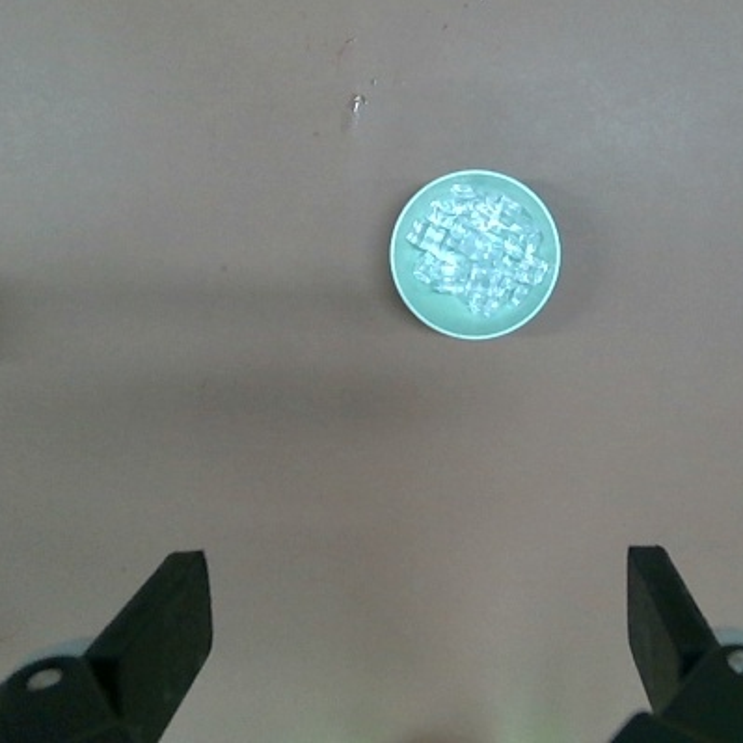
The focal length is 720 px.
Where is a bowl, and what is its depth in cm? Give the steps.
Position in the image: (477, 254)
Edges: (390, 255), (561, 255)
Size in pixels = 561 - 390 = 171 px
Physical size ≈ 13.9 cm
Distance = focal length * physical size / size in pixels = 720 * 13.9 / 171 = 58.5 cm
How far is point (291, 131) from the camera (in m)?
0.609
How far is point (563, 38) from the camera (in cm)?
59.4
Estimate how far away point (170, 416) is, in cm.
65.1
